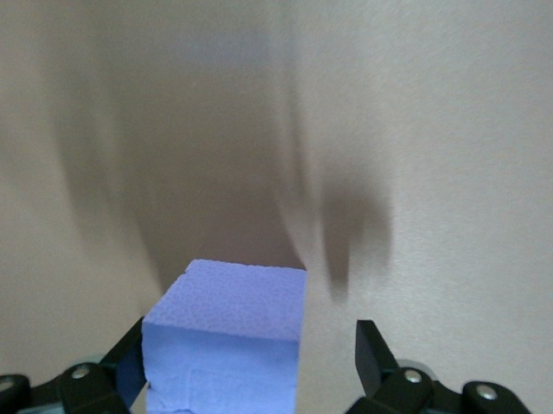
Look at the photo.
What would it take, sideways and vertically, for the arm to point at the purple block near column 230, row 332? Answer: left 7 millimeters, then up 23 millimeters
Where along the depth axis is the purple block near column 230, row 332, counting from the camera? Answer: ~118 millimeters
